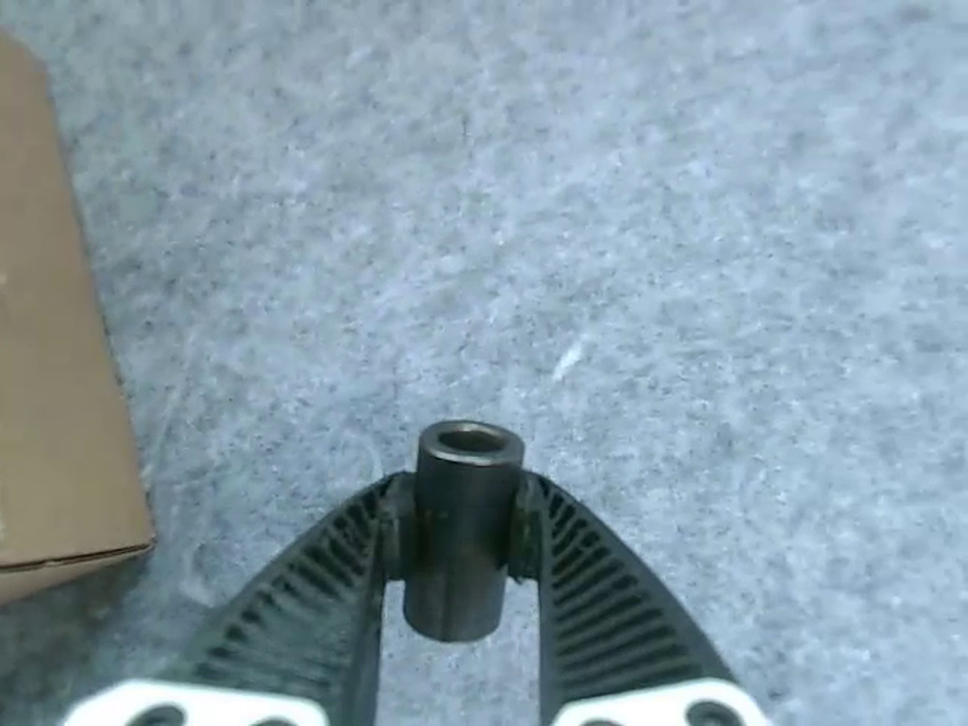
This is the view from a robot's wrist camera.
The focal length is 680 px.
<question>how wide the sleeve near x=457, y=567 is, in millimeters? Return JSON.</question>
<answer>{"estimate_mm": 17}</answer>
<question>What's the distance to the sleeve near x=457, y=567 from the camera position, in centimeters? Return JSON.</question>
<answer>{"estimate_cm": 11.7}</answer>
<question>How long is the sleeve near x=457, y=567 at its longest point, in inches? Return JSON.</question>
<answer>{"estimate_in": 1.5}</answer>
